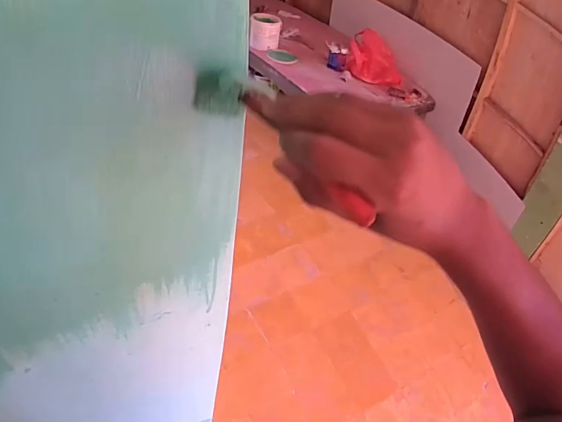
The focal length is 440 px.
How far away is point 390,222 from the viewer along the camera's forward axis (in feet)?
0.798

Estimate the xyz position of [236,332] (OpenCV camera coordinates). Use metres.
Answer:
(-0.176, 0.489, 1.726)

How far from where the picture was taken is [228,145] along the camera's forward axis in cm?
38.7

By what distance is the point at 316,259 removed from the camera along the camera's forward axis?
202.2cm

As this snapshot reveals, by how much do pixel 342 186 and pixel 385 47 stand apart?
2703 mm

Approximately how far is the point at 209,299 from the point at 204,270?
0.224 feet

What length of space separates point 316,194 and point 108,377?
470 millimetres

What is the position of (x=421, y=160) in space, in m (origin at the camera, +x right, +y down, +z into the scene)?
(0.076, -0.029, 0.227)

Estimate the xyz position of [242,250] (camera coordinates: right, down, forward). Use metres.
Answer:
(-0.175, 0.179, 1.985)

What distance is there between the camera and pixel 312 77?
2.482 meters

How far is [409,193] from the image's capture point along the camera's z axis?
8.75 inches

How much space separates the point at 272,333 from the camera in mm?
1767

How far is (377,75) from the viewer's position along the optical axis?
2456 millimetres

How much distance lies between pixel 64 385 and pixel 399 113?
0.530 m

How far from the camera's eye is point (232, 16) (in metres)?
0.300

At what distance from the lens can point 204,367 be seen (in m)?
0.710
